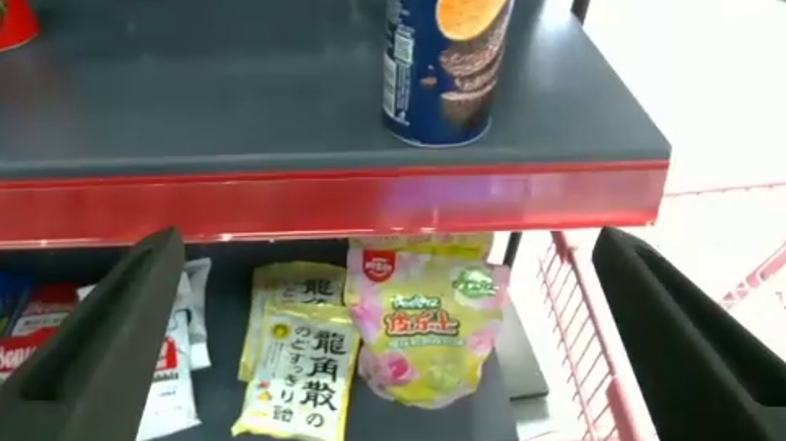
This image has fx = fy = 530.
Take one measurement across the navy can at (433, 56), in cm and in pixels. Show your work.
Actual size ~ 6.1 cm
Opposite edges: (384, 54), (501, 60)
Size in the image = sqrt((501 - 384)**2 + (60 - 54)**2) = 117 px
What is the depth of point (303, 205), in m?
0.309
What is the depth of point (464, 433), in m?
0.635
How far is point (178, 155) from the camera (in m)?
0.307
